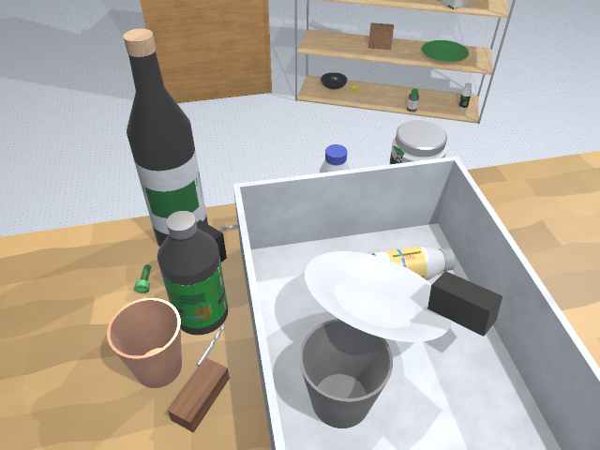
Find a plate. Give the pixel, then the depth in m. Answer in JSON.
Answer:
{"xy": [375, 295], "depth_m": 0.585}

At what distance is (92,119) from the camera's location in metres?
2.368

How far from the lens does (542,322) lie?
1.764ft

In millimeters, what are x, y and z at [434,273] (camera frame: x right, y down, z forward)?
(173, 62, 669)

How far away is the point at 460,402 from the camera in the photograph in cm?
57.1

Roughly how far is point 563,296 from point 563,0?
3358 mm

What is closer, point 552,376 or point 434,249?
point 552,376

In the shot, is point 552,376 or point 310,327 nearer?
point 552,376

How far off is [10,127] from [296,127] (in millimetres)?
1275

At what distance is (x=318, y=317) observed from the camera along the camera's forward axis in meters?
0.651

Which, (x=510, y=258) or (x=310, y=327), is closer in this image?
(x=510, y=258)

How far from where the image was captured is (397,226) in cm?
75.7

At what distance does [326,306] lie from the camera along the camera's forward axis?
520 mm

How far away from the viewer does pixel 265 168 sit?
212.1cm

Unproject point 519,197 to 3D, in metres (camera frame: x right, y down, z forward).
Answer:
(0.345, -0.043, 0.815)

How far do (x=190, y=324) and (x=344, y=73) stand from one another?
226.5 cm

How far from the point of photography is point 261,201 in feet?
2.202

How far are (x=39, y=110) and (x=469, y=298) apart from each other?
2.421 meters
